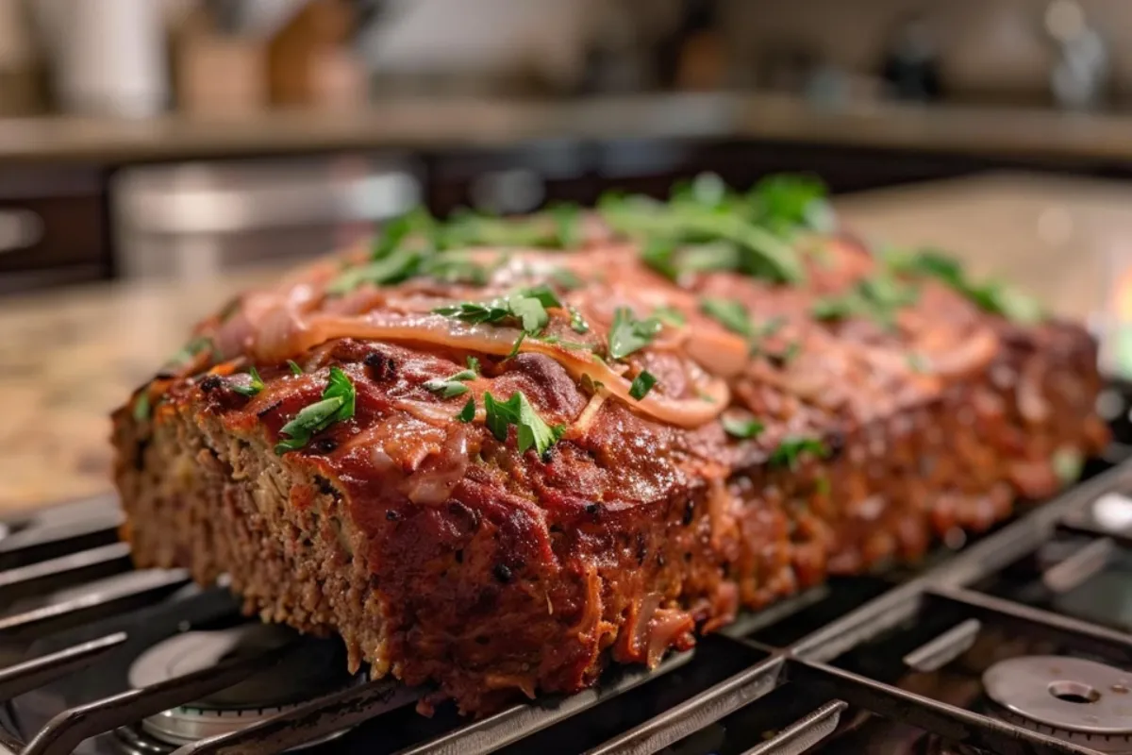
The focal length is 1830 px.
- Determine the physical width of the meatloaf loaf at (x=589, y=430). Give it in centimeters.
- About 9.4 centimeters, judging by the image.
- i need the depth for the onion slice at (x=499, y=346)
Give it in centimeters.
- 36.0 centimeters, roughly.
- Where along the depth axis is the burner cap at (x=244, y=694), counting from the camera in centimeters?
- Around 35.6 centimeters.
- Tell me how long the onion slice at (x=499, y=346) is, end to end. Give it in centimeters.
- Around 9.4 centimeters long.
